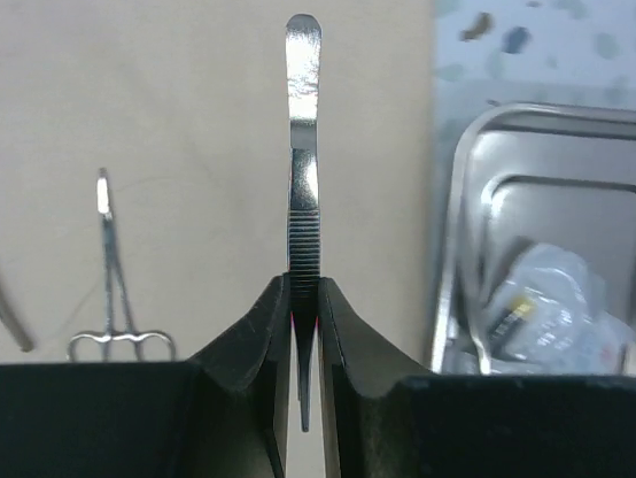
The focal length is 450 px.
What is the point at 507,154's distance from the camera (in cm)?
25.3

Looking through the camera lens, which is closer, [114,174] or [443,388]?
[443,388]

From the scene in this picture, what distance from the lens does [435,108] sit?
0.25 meters

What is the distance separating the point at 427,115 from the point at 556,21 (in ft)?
0.28

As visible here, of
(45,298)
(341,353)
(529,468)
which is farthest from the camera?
(45,298)

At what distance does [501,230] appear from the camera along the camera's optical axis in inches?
10.24

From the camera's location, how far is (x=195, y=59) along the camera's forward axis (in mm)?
246

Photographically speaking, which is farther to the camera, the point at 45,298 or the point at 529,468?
the point at 45,298

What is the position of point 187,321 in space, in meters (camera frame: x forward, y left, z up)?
(0.268, 0.078, -0.049)

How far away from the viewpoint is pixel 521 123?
246 mm

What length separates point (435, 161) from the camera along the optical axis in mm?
254

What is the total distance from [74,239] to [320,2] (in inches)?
7.67

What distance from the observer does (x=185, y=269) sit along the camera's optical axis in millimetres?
264

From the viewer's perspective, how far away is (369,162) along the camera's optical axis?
25.4 centimetres

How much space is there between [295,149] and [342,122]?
12.1cm

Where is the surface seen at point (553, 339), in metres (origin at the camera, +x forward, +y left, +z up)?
(0.248, -0.129, -0.055)

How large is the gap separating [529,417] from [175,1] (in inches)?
10.63

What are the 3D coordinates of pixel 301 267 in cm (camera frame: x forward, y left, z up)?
(14.0, 0.5, -0.9)

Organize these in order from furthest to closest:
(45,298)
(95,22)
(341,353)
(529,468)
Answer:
1. (45,298)
2. (95,22)
3. (341,353)
4. (529,468)

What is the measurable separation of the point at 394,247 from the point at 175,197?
129 millimetres

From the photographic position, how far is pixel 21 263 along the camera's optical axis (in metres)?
0.26

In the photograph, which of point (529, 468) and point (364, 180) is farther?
point (364, 180)

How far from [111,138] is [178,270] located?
0.08 m
